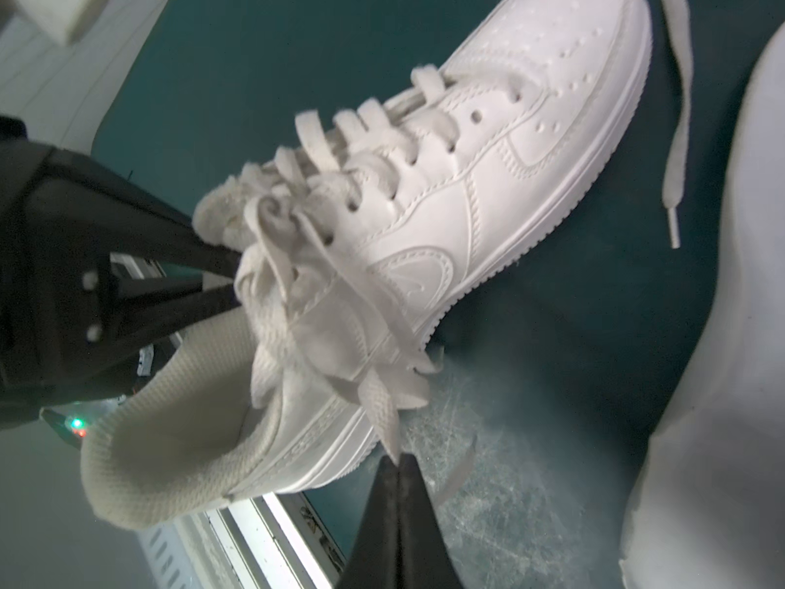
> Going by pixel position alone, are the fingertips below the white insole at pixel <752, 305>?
yes
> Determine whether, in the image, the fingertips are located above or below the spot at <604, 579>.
above
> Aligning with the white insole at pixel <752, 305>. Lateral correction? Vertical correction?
right by 152 millimeters, up by 18 millimeters
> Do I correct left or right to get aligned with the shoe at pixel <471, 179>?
right
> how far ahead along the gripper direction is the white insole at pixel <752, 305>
65 millimeters
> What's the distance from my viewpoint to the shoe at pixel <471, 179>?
116 millimeters
